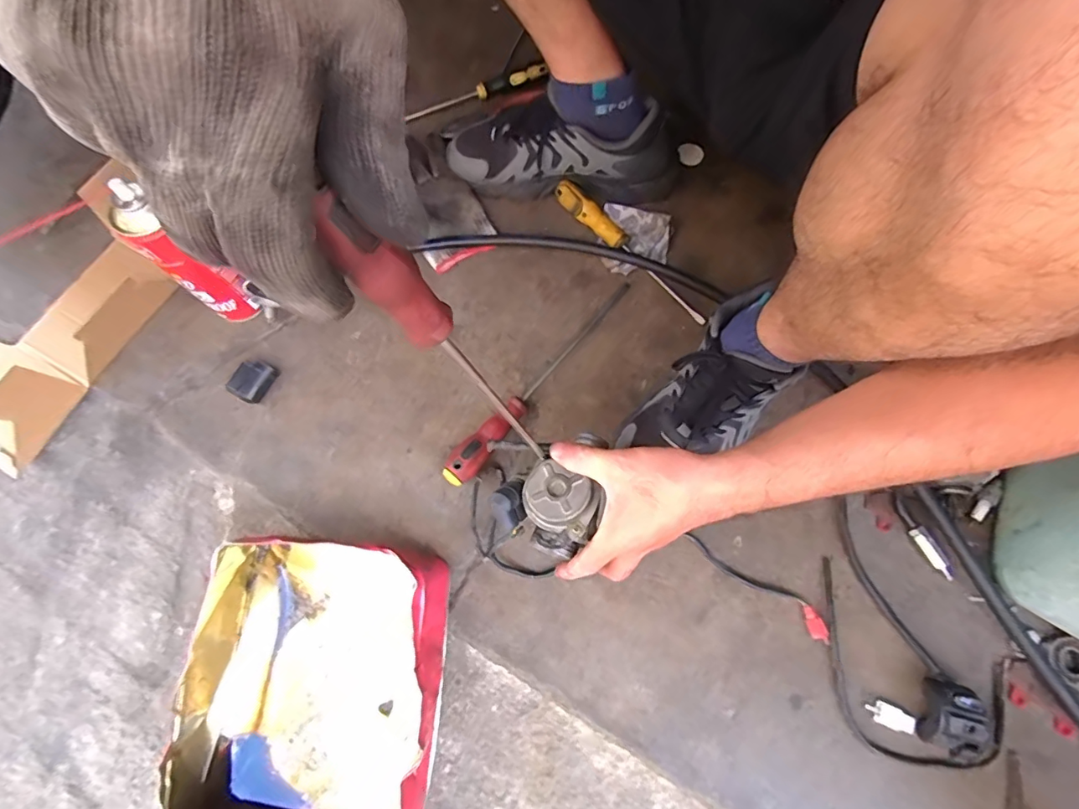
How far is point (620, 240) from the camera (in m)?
0.575
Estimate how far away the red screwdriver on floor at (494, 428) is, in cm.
53.8
